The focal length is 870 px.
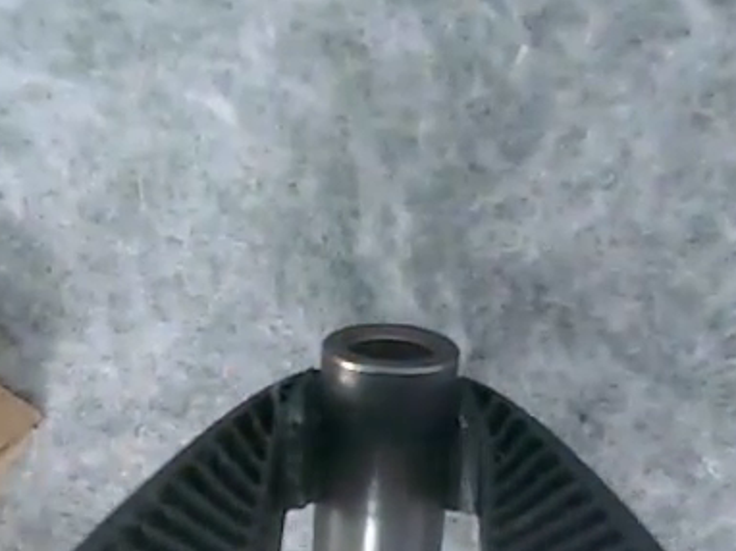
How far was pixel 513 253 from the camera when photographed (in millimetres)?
130

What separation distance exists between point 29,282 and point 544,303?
8.4cm

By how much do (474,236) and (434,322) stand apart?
0.050ft

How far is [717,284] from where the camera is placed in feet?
0.414

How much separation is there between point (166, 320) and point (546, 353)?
61 millimetres

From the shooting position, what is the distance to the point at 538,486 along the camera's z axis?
0.343ft

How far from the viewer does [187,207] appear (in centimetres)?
13.8

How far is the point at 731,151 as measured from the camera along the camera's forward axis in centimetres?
12.1

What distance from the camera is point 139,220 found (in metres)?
0.140

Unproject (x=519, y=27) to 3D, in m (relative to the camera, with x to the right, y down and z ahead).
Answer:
(0.021, -0.035, 0.121)

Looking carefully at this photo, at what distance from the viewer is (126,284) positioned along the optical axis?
5.66 inches

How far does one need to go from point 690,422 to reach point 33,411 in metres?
0.108

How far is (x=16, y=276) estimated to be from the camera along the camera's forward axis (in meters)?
0.147

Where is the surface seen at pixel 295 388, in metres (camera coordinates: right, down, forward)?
(-0.010, 0.016, 0.123)

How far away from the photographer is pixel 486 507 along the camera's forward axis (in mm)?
103

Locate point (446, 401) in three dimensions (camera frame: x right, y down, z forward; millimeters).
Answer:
(10, 17, 117)

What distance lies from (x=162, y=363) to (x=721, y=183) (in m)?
0.092
